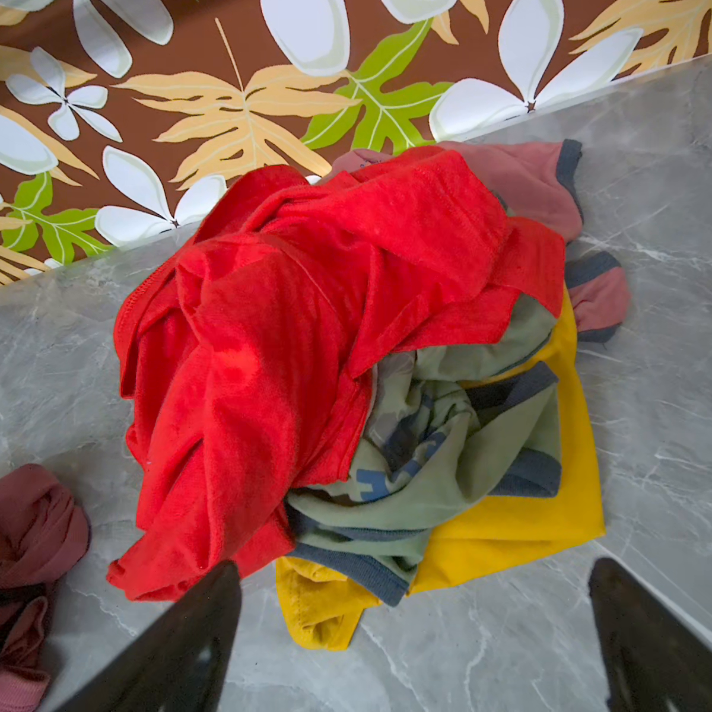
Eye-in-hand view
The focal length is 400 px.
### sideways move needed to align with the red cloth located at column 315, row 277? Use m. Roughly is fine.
left: 0.04 m

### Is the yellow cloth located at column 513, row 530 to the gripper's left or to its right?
right

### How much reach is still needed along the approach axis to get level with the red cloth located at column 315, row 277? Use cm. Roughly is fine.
approximately 11 cm

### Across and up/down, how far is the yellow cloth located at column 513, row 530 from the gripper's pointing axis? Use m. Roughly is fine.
right: 0.06 m, then down: 0.11 m

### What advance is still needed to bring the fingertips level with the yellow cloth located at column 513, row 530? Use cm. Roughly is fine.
approximately 11 cm

